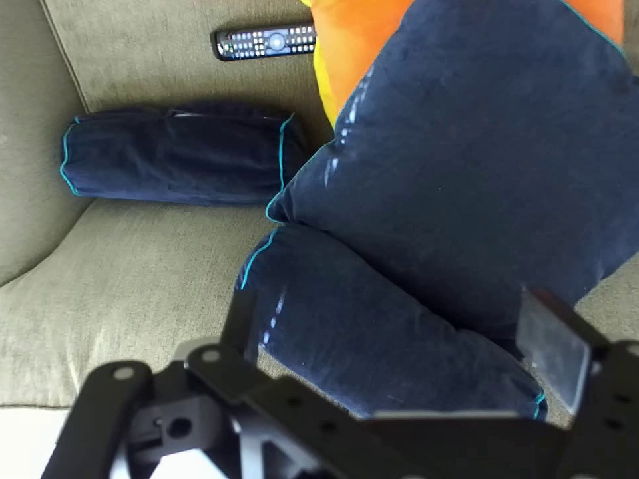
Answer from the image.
Distance of the spot at pixel x=236, y=60 from the lens? -> I'd say 84.3 cm.
Is the spot at pixel x=372, y=253 set back farther from the camera than the spot at pixel x=477, y=35? Return a boolean. -> True
When you look at this photo, can you tell me which of the two, the spot at pixel x=414, y=22 or the spot at pixel x=339, y=316, is positioned farther away from the camera that took it? -> The spot at pixel x=339, y=316 is farther.
Estimate the camera's range to the spot at pixel x=554, y=416. -> Somewhere near 62.2 cm.
Depth to the spot at pixel x=483, y=449, please. -> 8.9 cm or so.
